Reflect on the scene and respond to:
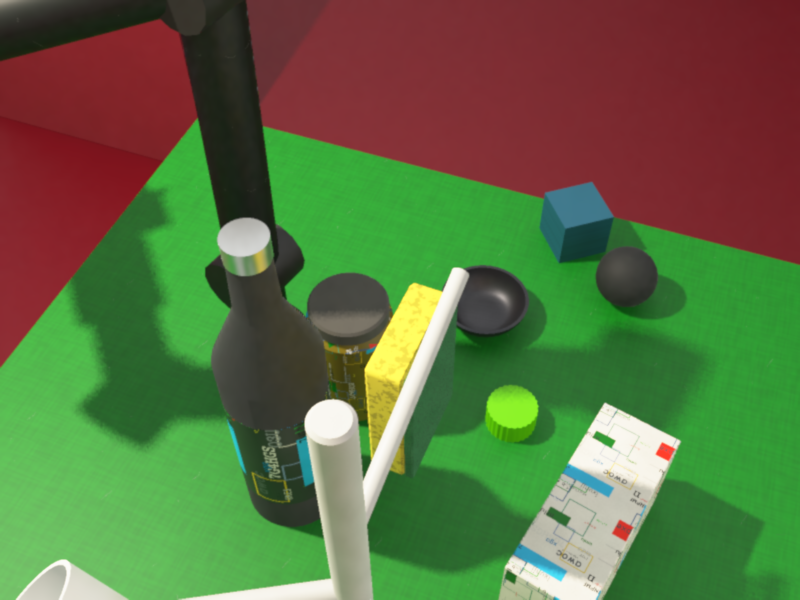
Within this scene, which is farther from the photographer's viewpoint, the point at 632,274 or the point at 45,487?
the point at 632,274

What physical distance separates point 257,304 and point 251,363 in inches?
1.87

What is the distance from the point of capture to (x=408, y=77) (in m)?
2.369

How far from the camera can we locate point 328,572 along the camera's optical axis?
2.358 feet

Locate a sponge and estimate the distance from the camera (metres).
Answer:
(395, 374), 0.504 metres

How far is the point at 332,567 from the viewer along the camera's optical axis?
18.19 inches

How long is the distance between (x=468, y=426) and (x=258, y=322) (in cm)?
28.9

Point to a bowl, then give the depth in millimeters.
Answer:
(491, 302), 879 millimeters

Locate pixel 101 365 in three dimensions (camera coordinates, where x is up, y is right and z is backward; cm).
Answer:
(-5.9, -27.1, -84.3)

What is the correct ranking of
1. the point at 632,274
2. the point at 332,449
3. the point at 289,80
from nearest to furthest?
1. the point at 332,449
2. the point at 632,274
3. the point at 289,80

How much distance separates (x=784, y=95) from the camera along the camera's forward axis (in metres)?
2.310

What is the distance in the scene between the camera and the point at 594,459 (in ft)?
2.187

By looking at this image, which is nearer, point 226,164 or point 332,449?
point 332,449

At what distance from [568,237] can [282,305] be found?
0.393 m

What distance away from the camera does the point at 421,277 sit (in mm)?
904

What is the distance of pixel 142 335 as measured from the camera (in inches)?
34.00

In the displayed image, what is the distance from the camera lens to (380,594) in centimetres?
70.7

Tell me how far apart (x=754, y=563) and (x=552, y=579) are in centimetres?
20.7

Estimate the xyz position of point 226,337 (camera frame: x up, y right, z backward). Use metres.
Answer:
(-0.024, -0.110, -0.589)
